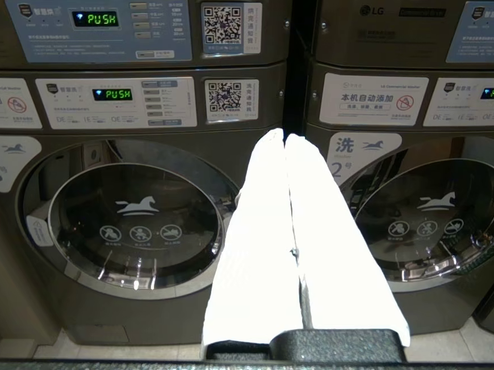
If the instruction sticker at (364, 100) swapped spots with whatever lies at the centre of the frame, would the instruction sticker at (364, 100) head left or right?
left
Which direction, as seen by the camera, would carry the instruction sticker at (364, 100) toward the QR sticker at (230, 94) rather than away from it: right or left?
left
